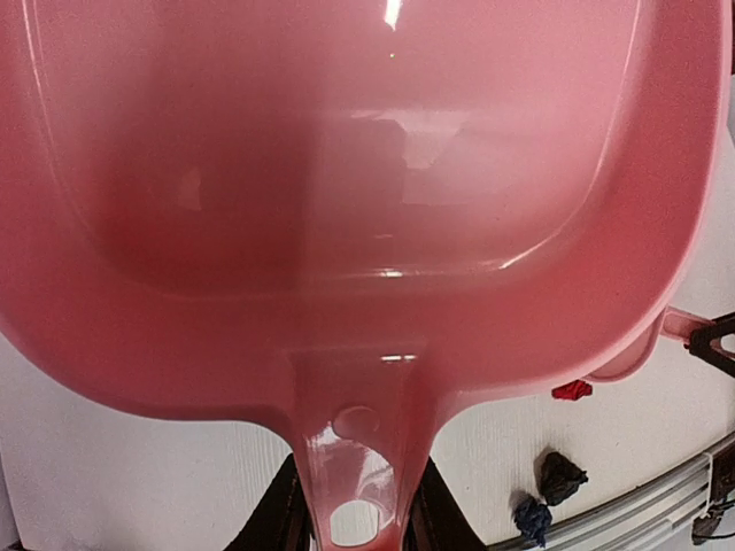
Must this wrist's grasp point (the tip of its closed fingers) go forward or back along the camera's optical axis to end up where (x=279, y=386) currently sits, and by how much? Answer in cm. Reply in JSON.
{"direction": "back", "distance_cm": 2.3}

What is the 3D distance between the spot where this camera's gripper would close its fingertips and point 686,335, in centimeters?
26.0

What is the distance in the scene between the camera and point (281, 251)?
0.079 m

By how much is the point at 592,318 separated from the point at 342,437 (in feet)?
0.177

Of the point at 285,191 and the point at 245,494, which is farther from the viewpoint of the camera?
the point at 245,494

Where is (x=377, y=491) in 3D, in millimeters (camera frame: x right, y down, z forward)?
(4, 45, 70)

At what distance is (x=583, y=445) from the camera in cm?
33.0

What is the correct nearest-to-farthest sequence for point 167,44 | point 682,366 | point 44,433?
point 167,44 < point 44,433 < point 682,366

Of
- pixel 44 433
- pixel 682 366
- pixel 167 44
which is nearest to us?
pixel 167 44

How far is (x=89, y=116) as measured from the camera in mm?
63

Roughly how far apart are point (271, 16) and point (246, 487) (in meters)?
0.341

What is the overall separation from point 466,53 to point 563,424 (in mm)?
379

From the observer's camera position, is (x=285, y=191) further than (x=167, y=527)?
No

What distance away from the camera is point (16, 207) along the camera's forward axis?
5.6cm

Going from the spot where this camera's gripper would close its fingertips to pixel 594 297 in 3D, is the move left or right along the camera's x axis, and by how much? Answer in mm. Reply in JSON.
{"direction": "right", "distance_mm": 49}

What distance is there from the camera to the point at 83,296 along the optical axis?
6.6 centimetres

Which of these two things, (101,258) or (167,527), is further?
(167,527)

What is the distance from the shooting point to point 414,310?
0.261 ft

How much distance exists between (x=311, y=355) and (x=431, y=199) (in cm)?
3.9

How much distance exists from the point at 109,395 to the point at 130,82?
5.9cm

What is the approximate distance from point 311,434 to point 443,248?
0.152 ft

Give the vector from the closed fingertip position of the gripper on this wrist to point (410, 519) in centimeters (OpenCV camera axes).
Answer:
(1.0, -0.7, -3.2)

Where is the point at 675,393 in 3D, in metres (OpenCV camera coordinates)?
(0.391, 0.152, 0.351)

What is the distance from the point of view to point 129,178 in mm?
69

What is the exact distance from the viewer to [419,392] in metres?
0.069

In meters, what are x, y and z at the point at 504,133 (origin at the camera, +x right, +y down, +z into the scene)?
(0.030, -0.027, 0.072)

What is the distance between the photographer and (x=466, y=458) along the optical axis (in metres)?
0.318
